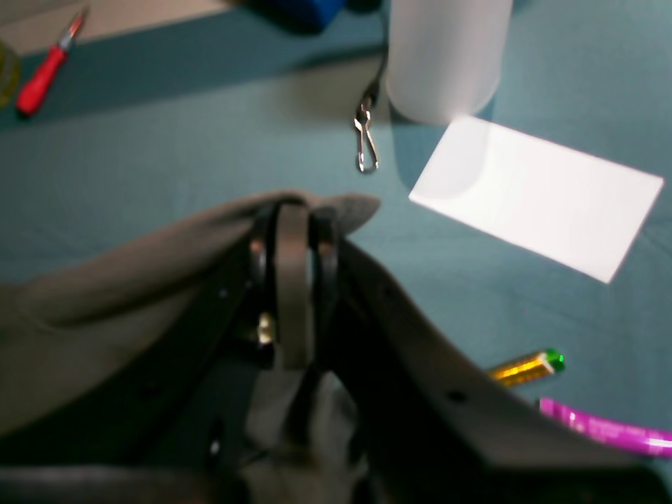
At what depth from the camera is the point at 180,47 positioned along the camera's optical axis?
0.366 m

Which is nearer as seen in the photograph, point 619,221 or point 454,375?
point 454,375

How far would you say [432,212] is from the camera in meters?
0.289

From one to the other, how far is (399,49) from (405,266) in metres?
0.146

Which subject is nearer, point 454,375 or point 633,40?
point 454,375

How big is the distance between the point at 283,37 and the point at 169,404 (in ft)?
1.198

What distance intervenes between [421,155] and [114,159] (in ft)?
0.941

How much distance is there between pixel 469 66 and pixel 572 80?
0.095 m

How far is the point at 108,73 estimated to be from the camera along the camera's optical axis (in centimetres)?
37.8

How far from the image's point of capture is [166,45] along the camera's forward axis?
370 mm

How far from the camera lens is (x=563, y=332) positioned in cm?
25.8

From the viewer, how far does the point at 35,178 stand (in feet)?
1.223

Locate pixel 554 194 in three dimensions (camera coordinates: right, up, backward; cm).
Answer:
(14.8, 3.9, -27.5)

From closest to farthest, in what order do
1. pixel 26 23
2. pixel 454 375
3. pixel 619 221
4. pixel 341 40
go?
pixel 454 375 < pixel 619 221 < pixel 341 40 < pixel 26 23

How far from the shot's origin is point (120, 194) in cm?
34.7

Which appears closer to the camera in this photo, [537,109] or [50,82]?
[537,109]

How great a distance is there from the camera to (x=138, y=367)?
2.41 inches

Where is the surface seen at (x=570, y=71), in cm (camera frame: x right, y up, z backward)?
(16.9, 13.1, -29.1)

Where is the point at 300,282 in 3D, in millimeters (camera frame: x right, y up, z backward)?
(-9, -7, -92)

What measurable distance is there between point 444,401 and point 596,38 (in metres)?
0.343

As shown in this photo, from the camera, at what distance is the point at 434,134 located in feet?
0.984

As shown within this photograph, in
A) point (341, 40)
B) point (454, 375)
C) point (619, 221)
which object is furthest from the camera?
point (341, 40)

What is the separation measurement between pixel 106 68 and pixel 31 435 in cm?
44.4
